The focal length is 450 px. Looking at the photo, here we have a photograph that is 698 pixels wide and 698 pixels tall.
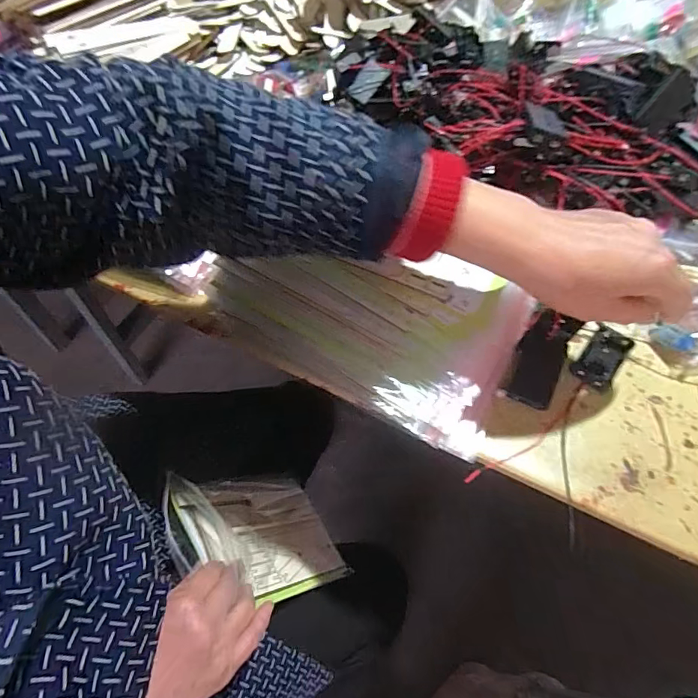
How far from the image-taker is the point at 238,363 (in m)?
1.19

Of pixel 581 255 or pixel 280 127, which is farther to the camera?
pixel 581 255

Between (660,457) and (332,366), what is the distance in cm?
26.5

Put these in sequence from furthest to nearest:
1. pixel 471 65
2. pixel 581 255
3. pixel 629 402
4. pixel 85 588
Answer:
pixel 471 65 → pixel 629 402 → pixel 581 255 → pixel 85 588

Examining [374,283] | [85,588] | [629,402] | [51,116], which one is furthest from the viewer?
[629,402]

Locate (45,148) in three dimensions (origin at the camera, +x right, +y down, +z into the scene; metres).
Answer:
(-0.145, -0.096, 0.203)

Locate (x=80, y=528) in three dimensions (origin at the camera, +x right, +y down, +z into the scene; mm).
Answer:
(-139, 92, 228)

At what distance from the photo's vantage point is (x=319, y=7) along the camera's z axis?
0.63m

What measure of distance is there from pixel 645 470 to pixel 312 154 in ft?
1.11

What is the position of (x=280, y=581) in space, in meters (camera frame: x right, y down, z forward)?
(-0.072, 0.242, 0.477)

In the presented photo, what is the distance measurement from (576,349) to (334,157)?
288 millimetres

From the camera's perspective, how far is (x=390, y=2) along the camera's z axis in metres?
0.61

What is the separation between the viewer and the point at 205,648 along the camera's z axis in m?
0.34

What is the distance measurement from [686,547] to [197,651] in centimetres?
36.1

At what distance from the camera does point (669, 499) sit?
0.35 m

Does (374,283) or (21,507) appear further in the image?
(374,283)

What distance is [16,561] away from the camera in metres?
0.20

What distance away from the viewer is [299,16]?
644mm

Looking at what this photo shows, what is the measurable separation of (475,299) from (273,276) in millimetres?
164

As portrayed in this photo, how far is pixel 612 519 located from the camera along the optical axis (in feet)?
1.12

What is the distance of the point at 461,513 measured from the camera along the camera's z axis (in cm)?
103.7

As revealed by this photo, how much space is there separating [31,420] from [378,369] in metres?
0.23

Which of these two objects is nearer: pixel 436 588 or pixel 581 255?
pixel 581 255
